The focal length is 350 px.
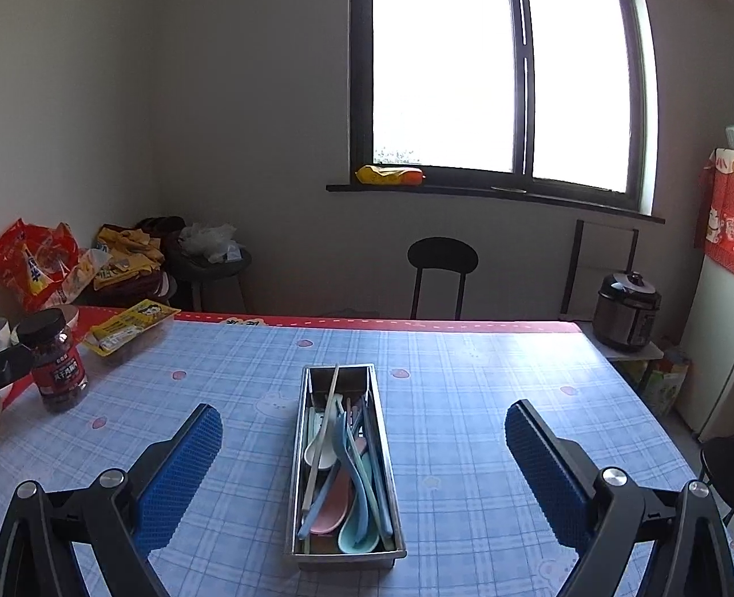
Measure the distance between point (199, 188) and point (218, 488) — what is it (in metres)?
1.30

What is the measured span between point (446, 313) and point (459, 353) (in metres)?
0.86

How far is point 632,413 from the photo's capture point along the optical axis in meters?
0.40

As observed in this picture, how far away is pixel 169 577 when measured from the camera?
20.4cm

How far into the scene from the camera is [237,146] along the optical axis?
1.25 meters

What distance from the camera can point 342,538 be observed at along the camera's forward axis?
0.26 m

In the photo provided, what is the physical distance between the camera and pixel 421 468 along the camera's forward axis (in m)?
0.36

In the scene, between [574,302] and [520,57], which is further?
[574,302]

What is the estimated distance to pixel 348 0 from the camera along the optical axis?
1022 mm

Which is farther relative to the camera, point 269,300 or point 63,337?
point 269,300

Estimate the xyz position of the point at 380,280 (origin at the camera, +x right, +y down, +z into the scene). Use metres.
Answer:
(0.055, -0.073, 1.408)

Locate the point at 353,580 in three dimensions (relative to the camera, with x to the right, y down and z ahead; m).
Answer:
(-0.010, 0.241, 0.230)

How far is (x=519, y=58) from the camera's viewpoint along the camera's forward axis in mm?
1142

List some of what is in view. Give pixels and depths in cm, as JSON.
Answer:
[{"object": "blue checked cloth", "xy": [478, 438], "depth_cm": 39.5}, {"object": "steel utensil tray", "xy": [345, 551], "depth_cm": 23.7}]

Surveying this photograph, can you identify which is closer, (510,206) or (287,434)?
(287,434)

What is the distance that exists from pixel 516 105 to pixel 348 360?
1324 millimetres

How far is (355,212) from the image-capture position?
1.32m

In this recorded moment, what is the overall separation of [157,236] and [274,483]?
109.8 cm
